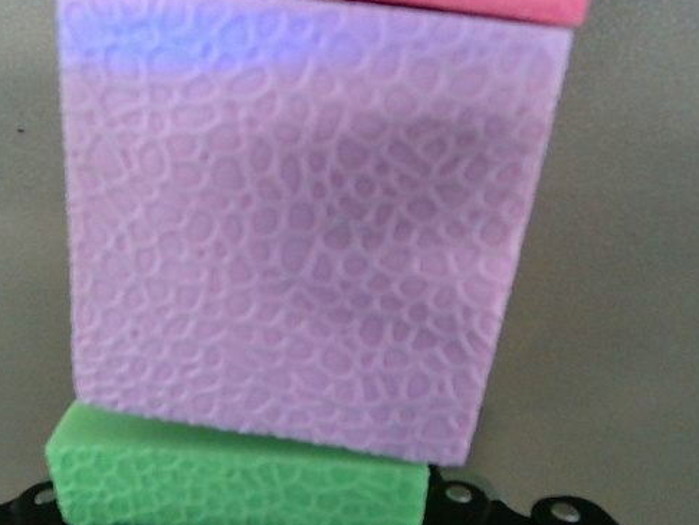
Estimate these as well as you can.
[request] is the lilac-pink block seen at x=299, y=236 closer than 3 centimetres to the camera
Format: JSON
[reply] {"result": false}
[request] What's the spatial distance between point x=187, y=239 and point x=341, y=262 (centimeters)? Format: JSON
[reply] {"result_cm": 2.0}
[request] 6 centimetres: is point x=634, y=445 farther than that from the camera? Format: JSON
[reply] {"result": true}
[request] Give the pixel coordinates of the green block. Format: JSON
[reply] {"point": [235, 488]}
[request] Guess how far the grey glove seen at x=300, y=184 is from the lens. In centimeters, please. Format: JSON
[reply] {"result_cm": null}
